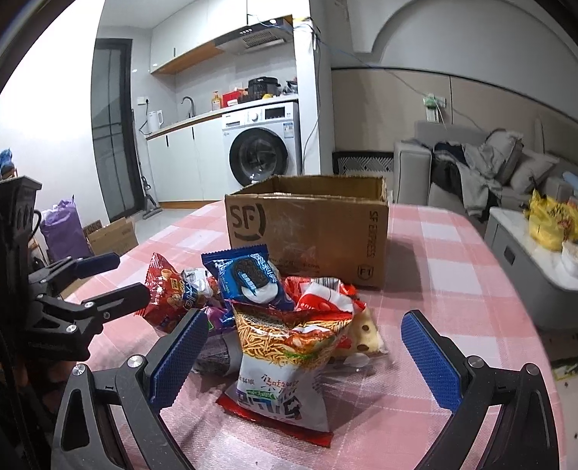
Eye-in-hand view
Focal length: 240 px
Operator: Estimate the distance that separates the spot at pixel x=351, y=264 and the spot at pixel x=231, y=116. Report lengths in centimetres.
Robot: approximately 226.7 cm
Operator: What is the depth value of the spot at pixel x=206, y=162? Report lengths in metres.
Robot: approximately 2.553 m
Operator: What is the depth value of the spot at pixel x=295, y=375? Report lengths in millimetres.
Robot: approximately 148 mm
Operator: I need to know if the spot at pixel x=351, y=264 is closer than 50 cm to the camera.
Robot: yes
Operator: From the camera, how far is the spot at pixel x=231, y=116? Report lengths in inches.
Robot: approximately 82.6 in
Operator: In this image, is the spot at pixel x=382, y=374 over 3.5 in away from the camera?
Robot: yes
